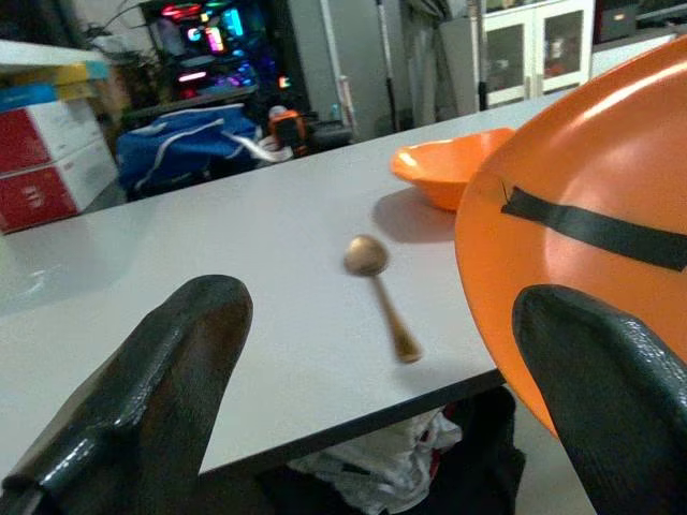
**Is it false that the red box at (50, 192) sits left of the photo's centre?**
No.

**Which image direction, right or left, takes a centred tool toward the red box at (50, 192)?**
Left.

